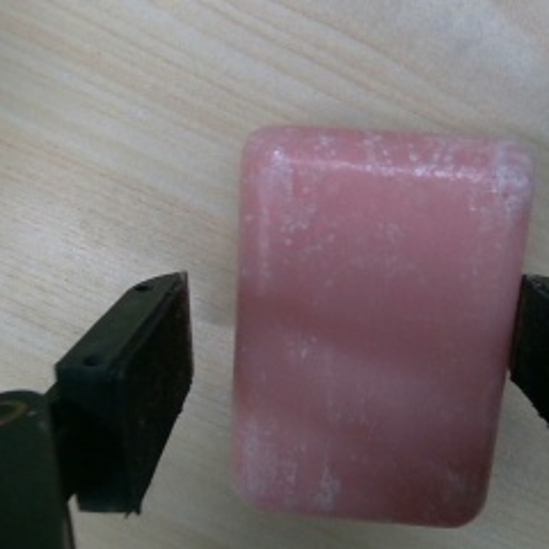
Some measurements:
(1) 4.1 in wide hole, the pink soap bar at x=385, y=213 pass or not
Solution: yes
